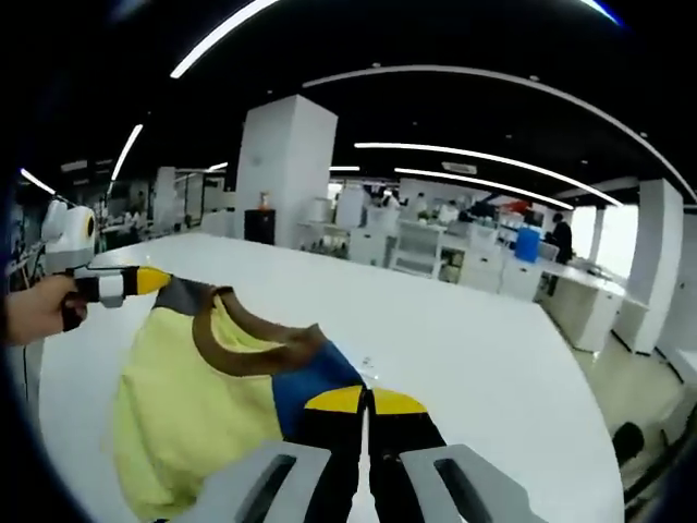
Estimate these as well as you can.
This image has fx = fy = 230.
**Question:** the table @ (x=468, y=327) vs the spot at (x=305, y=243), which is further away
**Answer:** the spot at (x=305, y=243)

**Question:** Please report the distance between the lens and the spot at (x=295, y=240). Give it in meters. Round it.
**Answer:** approximately 2.97 m

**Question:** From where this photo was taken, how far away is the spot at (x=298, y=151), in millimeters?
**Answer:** approximately 2634 mm

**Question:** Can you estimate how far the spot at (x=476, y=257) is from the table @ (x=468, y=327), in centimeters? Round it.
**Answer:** approximately 170 cm

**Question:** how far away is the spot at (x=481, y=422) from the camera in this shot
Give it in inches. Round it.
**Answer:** approximately 10 in

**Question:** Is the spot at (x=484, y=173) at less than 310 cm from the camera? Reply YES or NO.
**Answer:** NO

